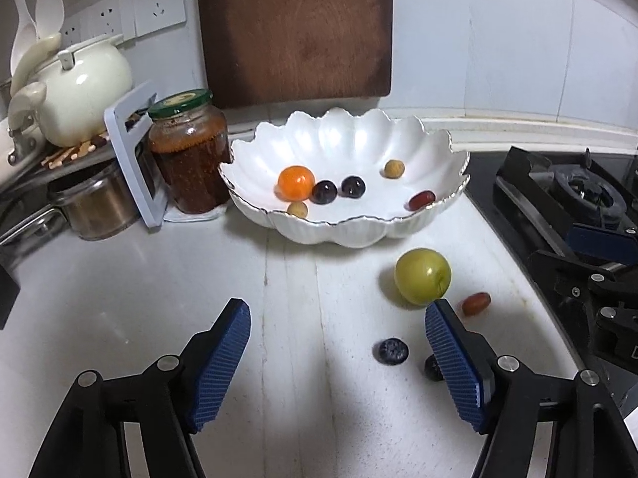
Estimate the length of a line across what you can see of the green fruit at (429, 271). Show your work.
Physical size ≈ 4.7 cm
Edges: (397, 289), (447, 261)
Apparent size = √((447 - 397)² + (289 - 261)²) = 57 px
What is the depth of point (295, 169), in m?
0.35
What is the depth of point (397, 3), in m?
0.36
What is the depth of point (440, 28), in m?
0.39
